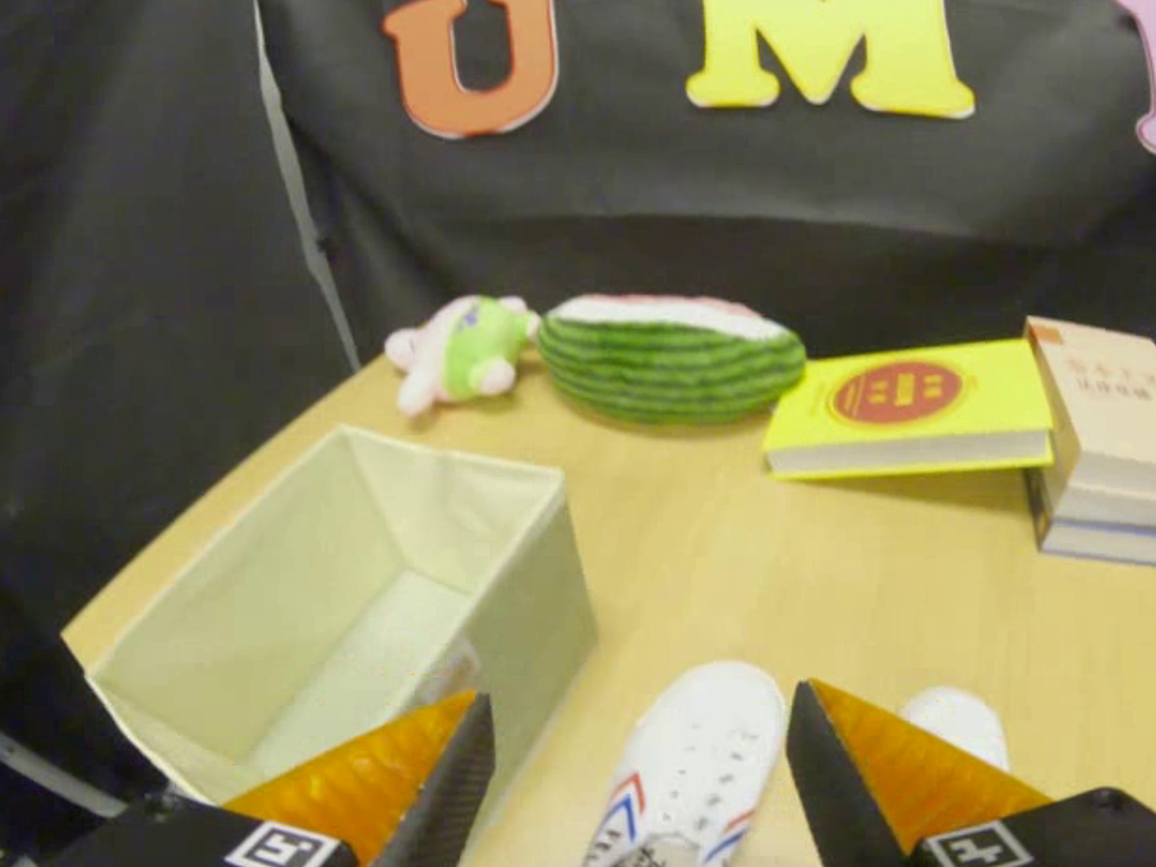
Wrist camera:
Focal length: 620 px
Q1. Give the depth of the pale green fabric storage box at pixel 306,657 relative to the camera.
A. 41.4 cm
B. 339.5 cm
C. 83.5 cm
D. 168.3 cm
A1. A. 41.4 cm

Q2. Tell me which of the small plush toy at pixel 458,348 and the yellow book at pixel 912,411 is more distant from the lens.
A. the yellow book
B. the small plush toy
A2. B. the small plush toy

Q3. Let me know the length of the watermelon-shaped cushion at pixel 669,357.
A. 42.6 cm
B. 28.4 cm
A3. B. 28.4 cm

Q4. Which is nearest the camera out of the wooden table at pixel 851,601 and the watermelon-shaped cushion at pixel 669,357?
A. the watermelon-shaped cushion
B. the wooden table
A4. B. the wooden table

